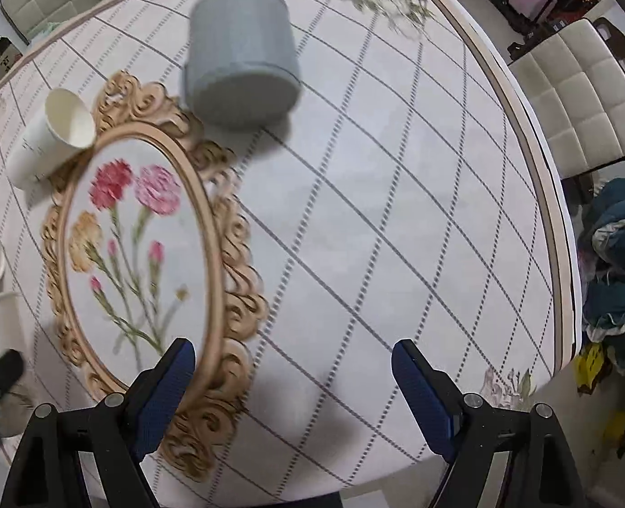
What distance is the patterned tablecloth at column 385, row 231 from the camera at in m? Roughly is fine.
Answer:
0.21
